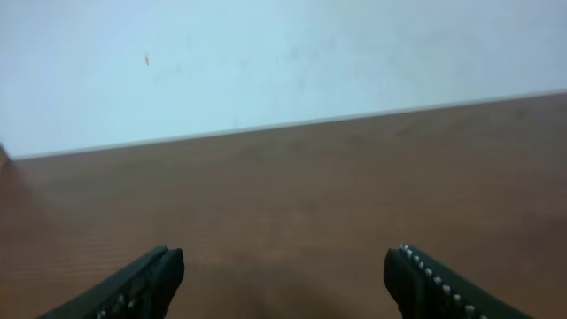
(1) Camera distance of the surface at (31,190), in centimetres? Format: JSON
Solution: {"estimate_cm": 49.8}
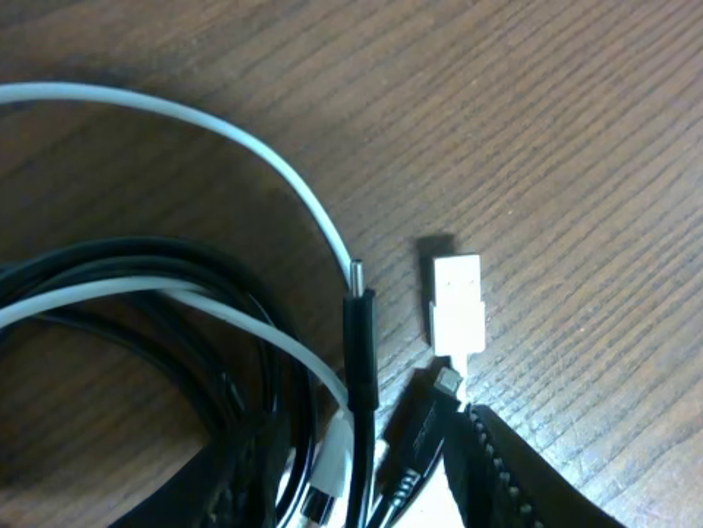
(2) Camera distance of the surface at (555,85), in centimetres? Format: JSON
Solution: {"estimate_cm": 13.3}
